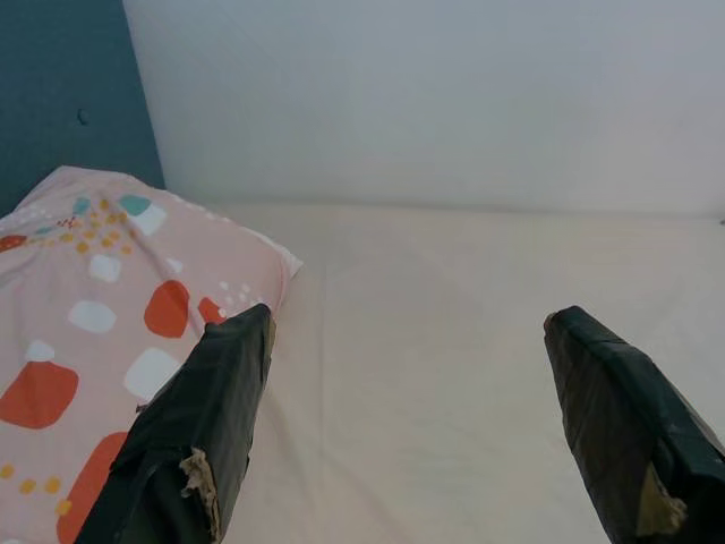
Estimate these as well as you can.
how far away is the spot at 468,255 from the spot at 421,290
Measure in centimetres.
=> I'd say 14.2 cm.
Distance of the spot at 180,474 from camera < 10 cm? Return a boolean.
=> true
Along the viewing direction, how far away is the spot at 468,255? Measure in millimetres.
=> 833 mm from the camera.
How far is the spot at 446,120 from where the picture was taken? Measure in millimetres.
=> It's roughly 894 mm from the lens.
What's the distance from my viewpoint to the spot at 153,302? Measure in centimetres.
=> It's about 48.6 cm away.
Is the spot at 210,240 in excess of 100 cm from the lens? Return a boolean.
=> false
